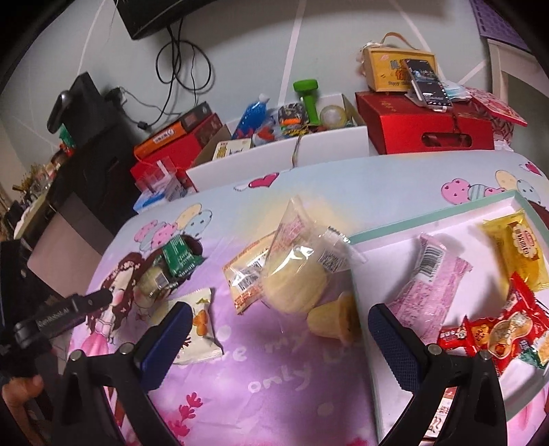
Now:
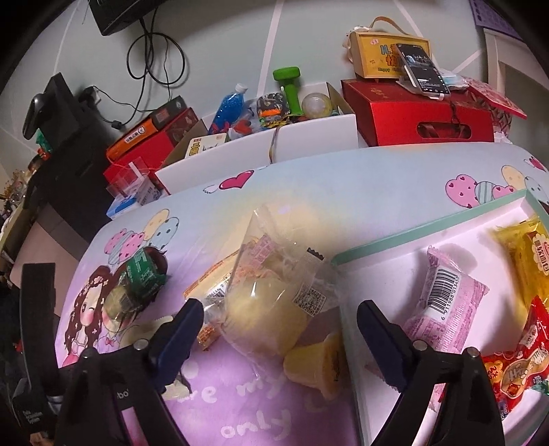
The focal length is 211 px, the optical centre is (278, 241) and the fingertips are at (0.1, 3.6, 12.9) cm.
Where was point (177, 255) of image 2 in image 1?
[211, 241]
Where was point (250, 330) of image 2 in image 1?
[281, 294]
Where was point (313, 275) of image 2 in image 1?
[333, 245]
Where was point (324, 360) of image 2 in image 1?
[340, 313]
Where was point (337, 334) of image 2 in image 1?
[350, 294]
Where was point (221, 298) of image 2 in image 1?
[259, 268]
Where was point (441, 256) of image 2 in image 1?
[429, 238]
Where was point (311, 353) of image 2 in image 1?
[329, 308]
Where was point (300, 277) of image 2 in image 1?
[322, 246]
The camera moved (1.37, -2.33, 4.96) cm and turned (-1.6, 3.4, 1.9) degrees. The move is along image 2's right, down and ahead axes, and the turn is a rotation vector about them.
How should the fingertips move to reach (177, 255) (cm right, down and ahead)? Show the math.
In image 1: (211, 241)
Lens distortion: too large to triangulate
Estimated depth ~ 25.6 cm
Right of the camera ~ -13.4 cm
Down from the camera ~ 1.8 cm
From the fingertips = (right, down, depth) - fingertips = (-13.4, 1.8, 25.6) - (0.1, 3.6, 12.9) = (-13.5, -1.8, 12.7) cm
Between the fingers? no
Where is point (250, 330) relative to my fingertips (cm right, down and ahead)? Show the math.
In image 1: (281, 294)
Lens distortion: too large to triangulate
Estimated depth ~ 12.0 cm
Right of the camera ~ -1.7 cm
Down from the camera ~ 5.4 cm
From the fingertips = (right, down, depth) - fingertips = (-1.7, 5.4, 12.0) - (0.1, 3.6, 12.9) = (-1.8, 1.8, -0.9) cm
Between the fingers? maybe
